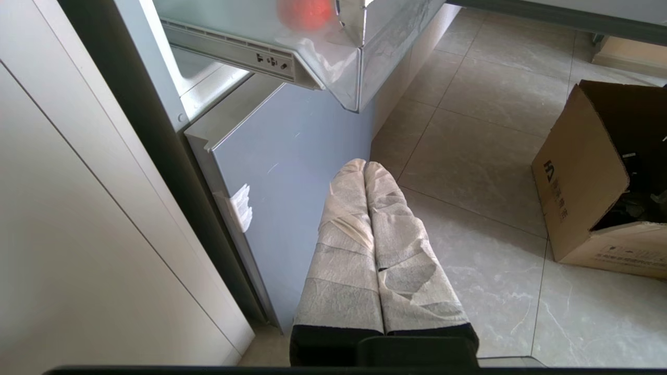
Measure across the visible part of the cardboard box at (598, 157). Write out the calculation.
Real span ≈ 66.4 cm
Edges: (598, 82), (598, 268)
Span in the image = 268 - 82 = 186 px
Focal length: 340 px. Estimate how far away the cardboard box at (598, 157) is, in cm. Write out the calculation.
Depth = focal length × real span / span in the image = 340 × 66.4 / 186 = 121.4 cm
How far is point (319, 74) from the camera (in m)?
0.367
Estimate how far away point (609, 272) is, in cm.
118.7
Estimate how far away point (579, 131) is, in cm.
117.4
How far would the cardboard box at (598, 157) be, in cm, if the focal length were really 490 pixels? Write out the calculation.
Depth = focal length × real span / span in the image = 490 × 66.4 / 186 = 174.9 cm
